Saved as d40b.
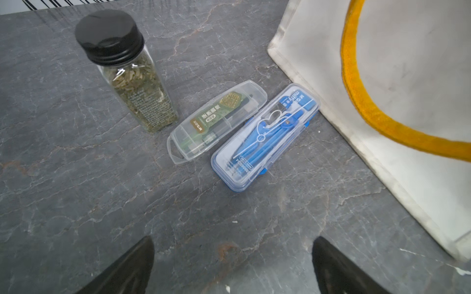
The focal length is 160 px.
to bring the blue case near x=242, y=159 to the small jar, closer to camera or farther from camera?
closer
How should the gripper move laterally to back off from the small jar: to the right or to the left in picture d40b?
right
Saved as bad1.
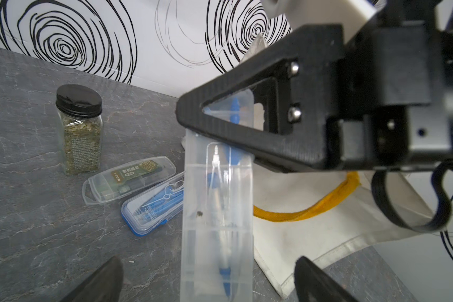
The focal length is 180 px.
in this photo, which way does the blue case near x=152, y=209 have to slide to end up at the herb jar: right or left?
left
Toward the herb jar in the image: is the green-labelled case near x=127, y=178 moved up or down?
up
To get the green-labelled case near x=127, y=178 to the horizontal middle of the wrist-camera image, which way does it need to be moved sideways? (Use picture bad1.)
right
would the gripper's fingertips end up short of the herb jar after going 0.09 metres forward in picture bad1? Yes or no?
yes
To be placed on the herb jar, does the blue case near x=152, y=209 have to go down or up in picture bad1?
up
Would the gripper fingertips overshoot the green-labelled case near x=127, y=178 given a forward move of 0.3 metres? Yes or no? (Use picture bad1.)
yes
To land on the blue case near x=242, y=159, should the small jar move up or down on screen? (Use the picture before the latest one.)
down
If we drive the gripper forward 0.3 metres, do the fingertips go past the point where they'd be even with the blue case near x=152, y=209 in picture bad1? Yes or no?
yes
